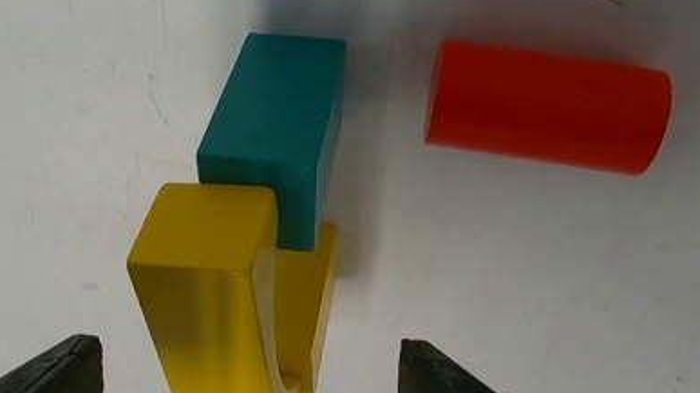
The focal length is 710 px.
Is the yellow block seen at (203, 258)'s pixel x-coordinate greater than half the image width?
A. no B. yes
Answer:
A
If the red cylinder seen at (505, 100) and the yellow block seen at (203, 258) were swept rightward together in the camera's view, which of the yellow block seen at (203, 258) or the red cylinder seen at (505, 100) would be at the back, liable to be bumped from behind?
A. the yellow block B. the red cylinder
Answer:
A
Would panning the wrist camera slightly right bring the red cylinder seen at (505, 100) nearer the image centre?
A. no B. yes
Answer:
B
